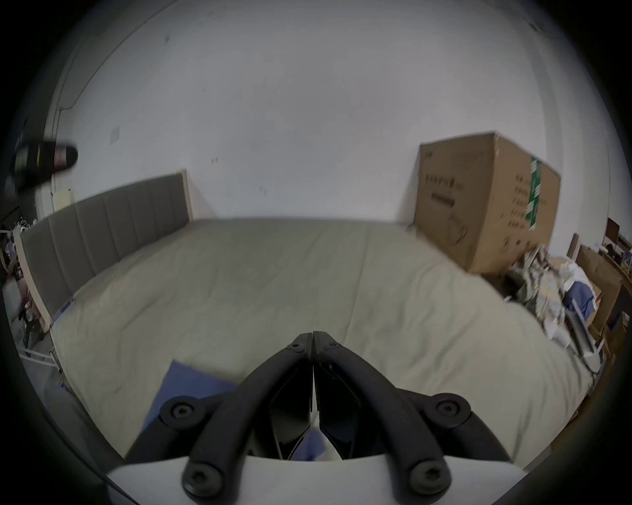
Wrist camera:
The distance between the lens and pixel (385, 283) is 44.4 cm.
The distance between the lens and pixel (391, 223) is 98.7 cm.
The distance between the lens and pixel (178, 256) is 57.4 cm.
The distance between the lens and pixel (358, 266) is 52.0 cm.
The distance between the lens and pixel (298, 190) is 104.6 cm.
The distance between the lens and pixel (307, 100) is 80.0 cm.
